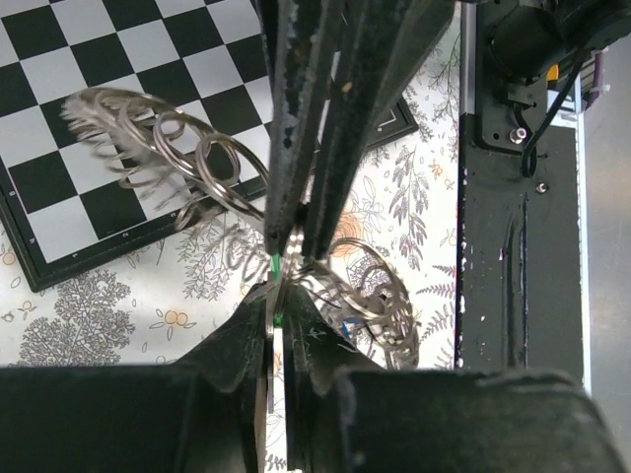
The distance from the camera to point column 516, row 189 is 40.0 cm.
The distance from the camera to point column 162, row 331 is 30.2 cm.
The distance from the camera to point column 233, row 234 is 32.8 cm.
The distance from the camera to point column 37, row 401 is 3.0 cm.
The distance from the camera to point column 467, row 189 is 38.9 cm.
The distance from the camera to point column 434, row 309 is 36.1 cm.
